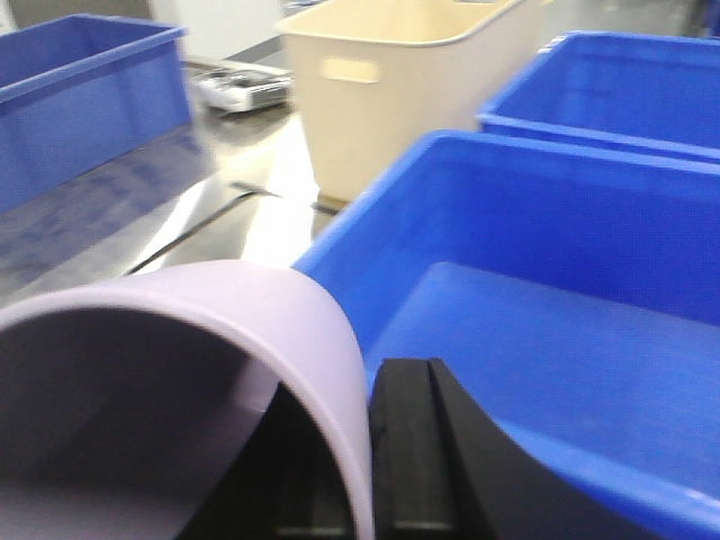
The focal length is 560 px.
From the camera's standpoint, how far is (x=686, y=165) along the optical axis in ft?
1.50

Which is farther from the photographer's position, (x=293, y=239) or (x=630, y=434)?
(x=293, y=239)

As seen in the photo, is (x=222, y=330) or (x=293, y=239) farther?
(x=293, y=239)

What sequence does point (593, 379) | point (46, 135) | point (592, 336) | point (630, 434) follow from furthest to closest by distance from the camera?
point (46, 135)
point (592, 336)
point (593, 379)
point (630, 434)

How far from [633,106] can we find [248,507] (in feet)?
2.75

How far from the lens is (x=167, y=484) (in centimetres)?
13.5

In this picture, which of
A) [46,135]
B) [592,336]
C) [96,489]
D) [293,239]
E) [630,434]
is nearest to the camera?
[96,489]

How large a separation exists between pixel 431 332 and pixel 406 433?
18.11 inches

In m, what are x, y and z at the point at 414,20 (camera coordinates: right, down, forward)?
(0.092, -0.381, 0.928)

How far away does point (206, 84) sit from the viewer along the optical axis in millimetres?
1072

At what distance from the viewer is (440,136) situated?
545mm

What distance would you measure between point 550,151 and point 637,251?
0.12m

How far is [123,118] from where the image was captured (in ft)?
3.14

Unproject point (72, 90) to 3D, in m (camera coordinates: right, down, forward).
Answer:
(-0.440, -0.246, 0.864)

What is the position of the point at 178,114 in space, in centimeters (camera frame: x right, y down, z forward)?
(-34.0, -25.7, 105.4)

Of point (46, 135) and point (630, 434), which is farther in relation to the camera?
point (46, 135)

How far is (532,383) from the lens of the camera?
492 millimetres

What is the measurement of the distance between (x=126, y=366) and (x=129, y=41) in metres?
1.10

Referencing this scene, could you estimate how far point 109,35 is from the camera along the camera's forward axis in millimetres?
1109

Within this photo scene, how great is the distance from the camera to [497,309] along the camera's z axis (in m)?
0.57

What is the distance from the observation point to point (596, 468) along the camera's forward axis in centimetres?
25.5

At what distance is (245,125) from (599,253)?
71.9cm
